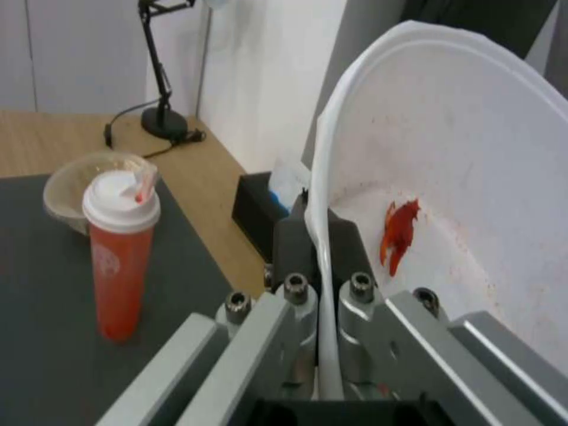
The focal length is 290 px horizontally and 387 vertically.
foreground pick, point (149, 174) vs point (541, 263) - Point (541, 263)
distance from camera to the single red scrap seen at (399, 233) - 18.5cm
point (142, 255) depth (from camera) - 39.5cm
sensor-to-point (239, 120) distance - 96.5cm
measured distance the single red scrap seen at (399, 233) to point (79, 196) - 61.3cm
estimated depth of point (69, 136) - 73.0cm
camera distance difference point (79, 196) vs point (378, 58) - 42.3cm
